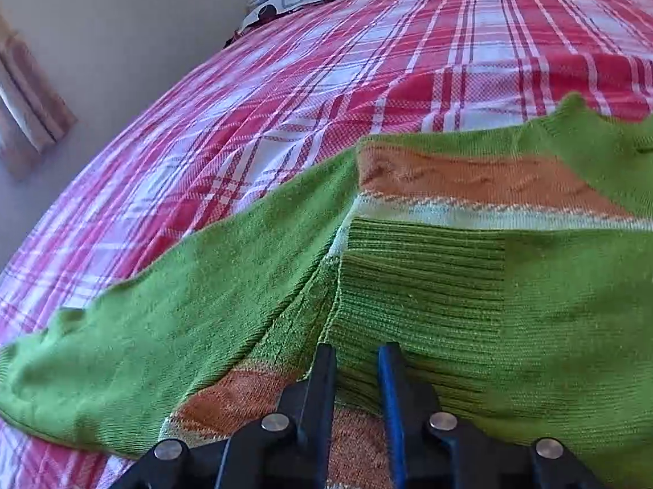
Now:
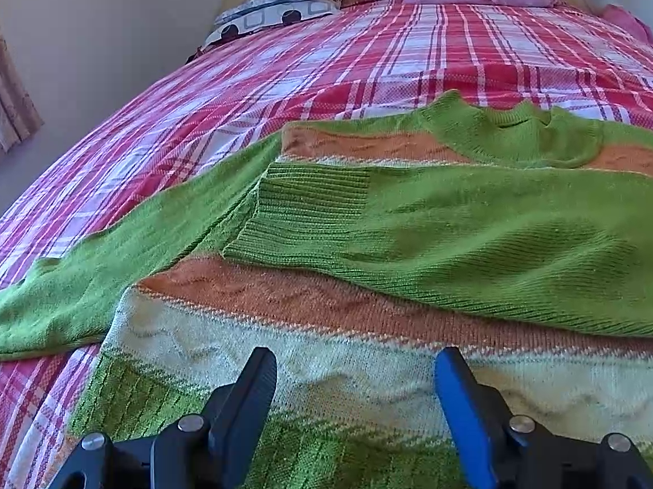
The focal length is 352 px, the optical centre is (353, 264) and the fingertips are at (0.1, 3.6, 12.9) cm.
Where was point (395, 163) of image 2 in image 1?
[528, 214]
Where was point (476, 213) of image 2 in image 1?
out of view
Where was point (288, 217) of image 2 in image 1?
[391, 321]
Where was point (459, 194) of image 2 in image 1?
[629, 288]
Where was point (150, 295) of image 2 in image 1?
[199, 433]
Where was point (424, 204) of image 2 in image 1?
[587, 306]
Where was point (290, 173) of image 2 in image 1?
[386, 244]
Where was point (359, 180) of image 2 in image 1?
[491, 257]
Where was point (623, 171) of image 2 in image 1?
out of view
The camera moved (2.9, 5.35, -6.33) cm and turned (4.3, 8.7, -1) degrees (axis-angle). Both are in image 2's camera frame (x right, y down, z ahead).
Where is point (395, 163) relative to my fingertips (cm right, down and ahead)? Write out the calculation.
Same point in image 1: (528, 214)
Lens distortion: significant, but it mostly cancels in the depth
With the camera's turn undone = (528, 214) rotated by (-4.3, -8.7, 1) degrees = (465, 245)
Parallax in y = 245 - 163 = 82 px
Pixels from centre = 245 - 264 = -19 px
Depth = (focal length × move down - pixels from centre × move ahead) / parallax = (352 × 5.35 - (-19) × (-6.33)) / 82 = (1883.2 - 120.27) / 82 = 1762.93 / 82 = 21.5 cm
Right of the camera ≈ 2.6 cm
Down from the camera ≈ -6.4 cm
Offset = (right, down, depth) - fingertips = (2.6, -6.4, 21.5) - (0.1, 3.6, 12.9) = (2.5, -10.0, 8.6) cm
Between the fingers? no
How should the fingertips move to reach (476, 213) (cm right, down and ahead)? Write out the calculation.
Same point in image 1: out of view, so can't triangulate
Estimated depth ≈ 16.4 cm
Right of the camera ≈ 6.1 cm
Down from the camera ≈ -2.5 cm
Offset = (right, down, depth) - fingertips = (6.1, -2.5, 16.4) - (0.1, 3.6, 12.9) = (6.0, -6.1, 3.5) cm
Between the fingers? no
